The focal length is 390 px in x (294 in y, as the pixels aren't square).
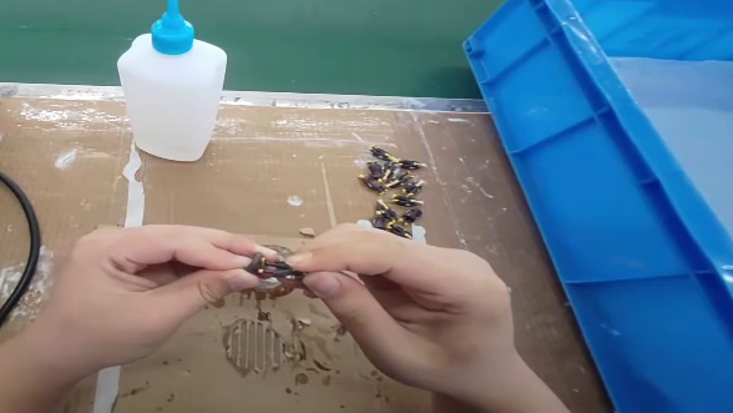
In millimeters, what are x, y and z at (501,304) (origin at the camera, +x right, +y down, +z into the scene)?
(54, 56, 223)

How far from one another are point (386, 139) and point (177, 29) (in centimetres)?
29.1

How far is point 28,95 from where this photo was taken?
312 millimetres

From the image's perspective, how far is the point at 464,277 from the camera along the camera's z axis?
214 millimetres

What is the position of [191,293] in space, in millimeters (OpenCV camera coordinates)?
(-85, 61, 192)

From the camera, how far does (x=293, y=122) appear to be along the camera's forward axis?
42.5 centimetres

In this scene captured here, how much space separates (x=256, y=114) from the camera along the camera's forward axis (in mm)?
413

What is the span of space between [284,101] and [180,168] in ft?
0.556

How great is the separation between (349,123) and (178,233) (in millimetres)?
310

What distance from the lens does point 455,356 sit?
220mm

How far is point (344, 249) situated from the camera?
205mm

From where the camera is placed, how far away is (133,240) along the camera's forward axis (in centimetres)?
17.3

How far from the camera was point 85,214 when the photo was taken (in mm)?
291

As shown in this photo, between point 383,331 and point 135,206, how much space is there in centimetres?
23.8

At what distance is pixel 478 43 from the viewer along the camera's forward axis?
0.534 meters

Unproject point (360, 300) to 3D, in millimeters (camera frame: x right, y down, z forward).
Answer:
(-5, 59, 209)

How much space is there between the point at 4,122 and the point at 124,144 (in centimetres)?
13.6

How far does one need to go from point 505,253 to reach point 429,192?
0.303 feet
